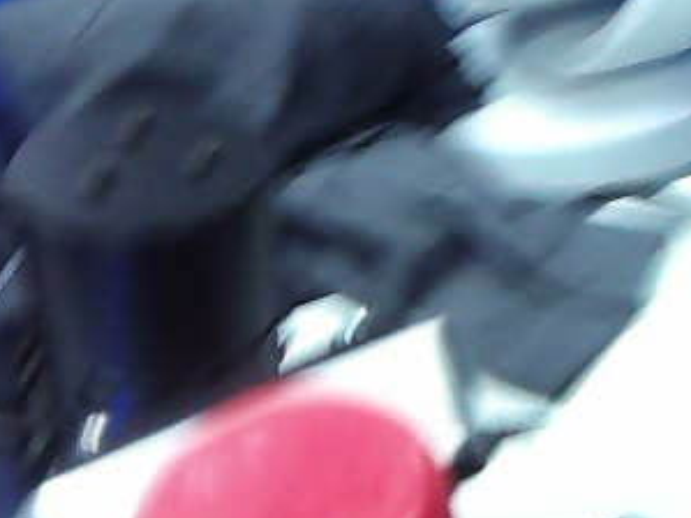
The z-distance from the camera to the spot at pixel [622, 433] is 39.0 cm.
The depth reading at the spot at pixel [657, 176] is 56.3 cm.
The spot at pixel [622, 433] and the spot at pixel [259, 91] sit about 22.9 cm from each other.
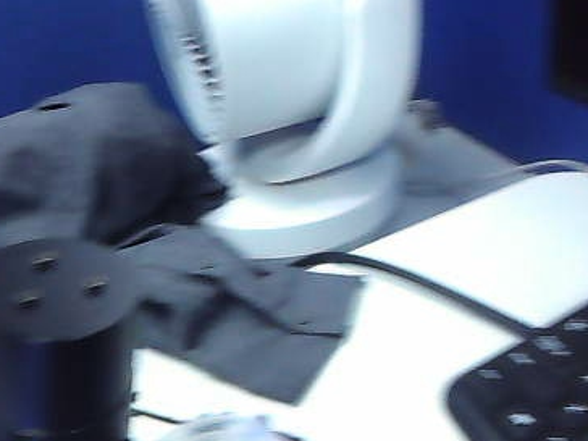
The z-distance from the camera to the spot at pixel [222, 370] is 44.8 cm.
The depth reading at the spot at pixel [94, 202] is 50.6 cm.
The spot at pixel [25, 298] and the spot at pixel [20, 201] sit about 25.0 cm from each other.
